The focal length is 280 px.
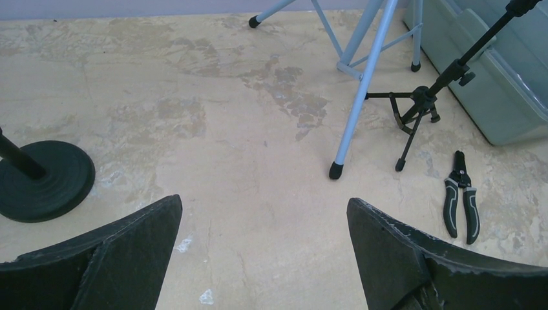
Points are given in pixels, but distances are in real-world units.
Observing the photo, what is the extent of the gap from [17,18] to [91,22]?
10.9cm

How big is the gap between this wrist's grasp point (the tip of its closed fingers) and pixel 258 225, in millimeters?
251

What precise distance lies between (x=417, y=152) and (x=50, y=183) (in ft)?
1.862

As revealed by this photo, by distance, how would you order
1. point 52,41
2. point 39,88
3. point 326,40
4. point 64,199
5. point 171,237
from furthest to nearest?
point 326,40
point 52,41
point 39,88
point 64,199
point 171,237

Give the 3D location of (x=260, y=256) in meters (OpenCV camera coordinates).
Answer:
(-0.023, 0.133, 0.368)

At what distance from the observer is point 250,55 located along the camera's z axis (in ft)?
1.789

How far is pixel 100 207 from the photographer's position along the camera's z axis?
35.8 centimetres

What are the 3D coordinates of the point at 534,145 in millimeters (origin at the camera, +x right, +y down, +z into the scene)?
(542, -22, 583)

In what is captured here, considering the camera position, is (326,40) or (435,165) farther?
(326,40)

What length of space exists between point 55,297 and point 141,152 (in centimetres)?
37.3

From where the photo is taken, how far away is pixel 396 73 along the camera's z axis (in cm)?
60.7

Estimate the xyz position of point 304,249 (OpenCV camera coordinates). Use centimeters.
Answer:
(3.7, 12.9, 38.4)

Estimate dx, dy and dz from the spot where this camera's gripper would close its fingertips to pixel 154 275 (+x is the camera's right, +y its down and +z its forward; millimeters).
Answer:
(-44, 25, -33)

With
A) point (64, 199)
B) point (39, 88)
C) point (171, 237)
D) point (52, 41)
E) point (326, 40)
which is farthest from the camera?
point (326, 40)

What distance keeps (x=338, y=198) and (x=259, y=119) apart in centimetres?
18.4

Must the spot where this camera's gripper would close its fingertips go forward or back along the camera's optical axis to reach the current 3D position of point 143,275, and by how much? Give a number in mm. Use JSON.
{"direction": "back", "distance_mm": 43}

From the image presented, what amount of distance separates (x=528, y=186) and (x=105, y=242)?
0.687 meters

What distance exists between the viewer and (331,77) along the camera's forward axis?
0.561 m

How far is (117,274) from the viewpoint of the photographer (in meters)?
0.088

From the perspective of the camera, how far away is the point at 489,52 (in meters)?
0.511

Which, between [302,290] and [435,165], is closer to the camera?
[302,290]

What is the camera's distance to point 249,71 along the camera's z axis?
525 mm

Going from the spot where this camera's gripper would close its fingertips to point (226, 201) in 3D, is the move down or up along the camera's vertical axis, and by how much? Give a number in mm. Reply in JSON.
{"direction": "down", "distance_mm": 40}

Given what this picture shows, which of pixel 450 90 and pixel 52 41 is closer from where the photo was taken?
pixel 52 41

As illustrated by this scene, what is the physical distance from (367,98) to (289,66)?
0.540 ft

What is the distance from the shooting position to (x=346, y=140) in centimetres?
41.8

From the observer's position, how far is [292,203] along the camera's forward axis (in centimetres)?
41.4
